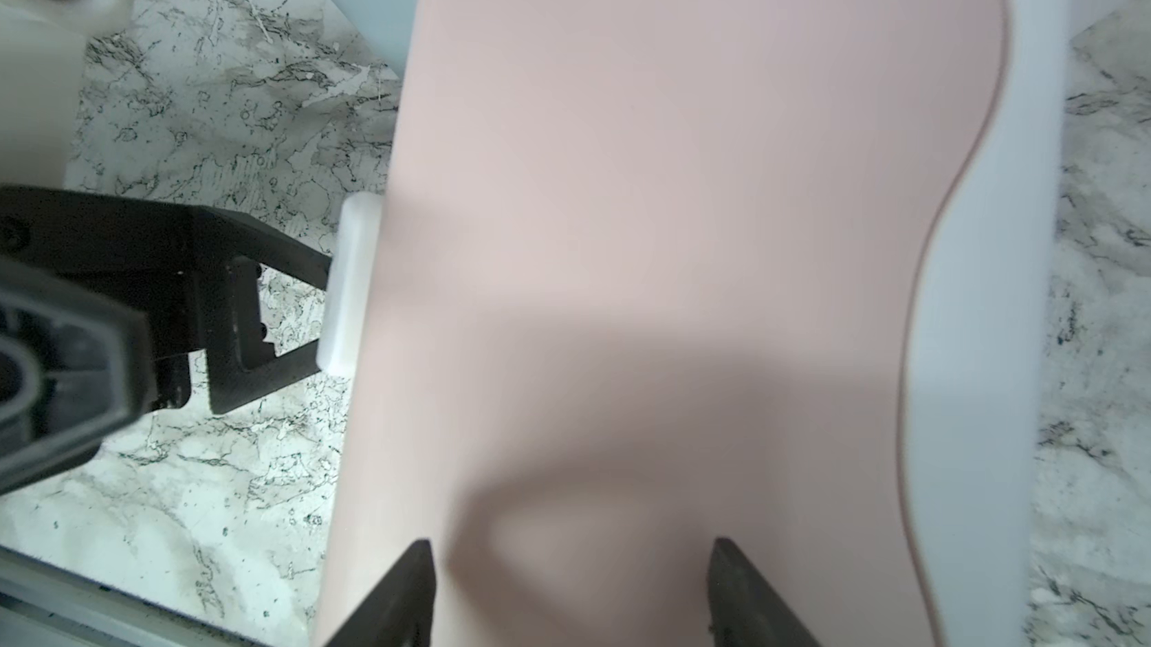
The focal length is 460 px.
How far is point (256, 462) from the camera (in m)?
0.273
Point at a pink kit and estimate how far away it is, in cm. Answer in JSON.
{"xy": [643, 197], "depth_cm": 10.5}
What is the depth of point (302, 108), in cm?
28.8
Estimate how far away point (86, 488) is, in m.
0.285
